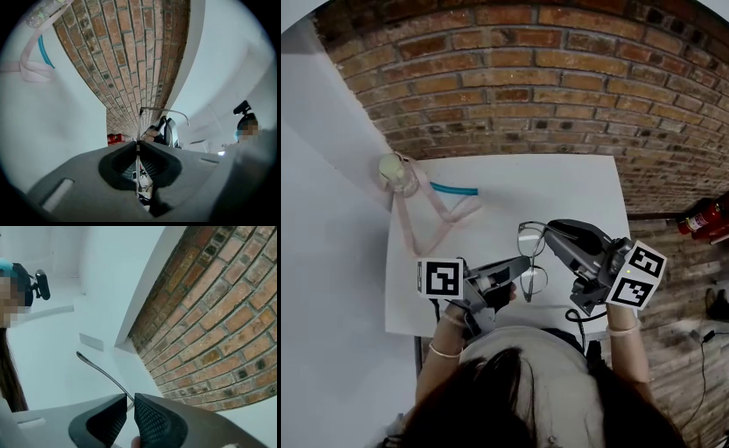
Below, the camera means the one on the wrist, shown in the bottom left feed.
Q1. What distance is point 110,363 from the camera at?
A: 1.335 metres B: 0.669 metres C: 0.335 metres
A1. B: 0.669 metres

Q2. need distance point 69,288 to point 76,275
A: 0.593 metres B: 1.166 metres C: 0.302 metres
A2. A: 0.593 metres

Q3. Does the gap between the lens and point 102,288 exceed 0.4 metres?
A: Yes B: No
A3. A: Yes

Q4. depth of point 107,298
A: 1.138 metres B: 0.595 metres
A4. B: 0.595 metres

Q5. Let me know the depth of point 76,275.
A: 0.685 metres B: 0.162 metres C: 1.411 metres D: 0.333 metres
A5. C: 1.411 metres

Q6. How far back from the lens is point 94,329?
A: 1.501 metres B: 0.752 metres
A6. B: 0.752 metres

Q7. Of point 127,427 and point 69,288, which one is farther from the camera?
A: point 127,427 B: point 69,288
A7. B: point 69,288

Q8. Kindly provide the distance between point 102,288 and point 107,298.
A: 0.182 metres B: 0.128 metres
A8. B: 0.128 metres

